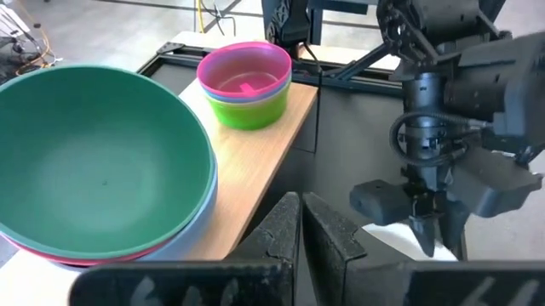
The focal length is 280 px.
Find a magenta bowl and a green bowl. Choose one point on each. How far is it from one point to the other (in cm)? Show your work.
Magenta bowl: at (244, 70), depth ≈ 37.9 cm
Green bowl: at (249, 116), depth ≈ 33.1 cm
Difference in the image plane ≈ 7.0 cm
Depth difference = 37.9 − 33.1 = 4.8 cm
Total distance = √(difference in the image plane² + depth difference²) = √(7.0² + 4.8²) = 8.5 cm
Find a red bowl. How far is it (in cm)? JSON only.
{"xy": [63, 259], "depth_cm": 15.9}
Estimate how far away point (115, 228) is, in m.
0.226
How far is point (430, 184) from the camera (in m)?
0.278
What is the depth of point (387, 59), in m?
0.688
